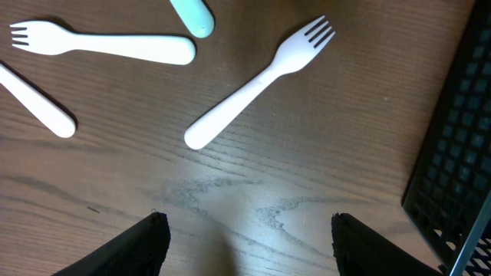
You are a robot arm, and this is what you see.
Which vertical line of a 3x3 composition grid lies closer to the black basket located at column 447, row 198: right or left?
right

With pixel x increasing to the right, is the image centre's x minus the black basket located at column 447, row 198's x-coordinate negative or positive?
negative

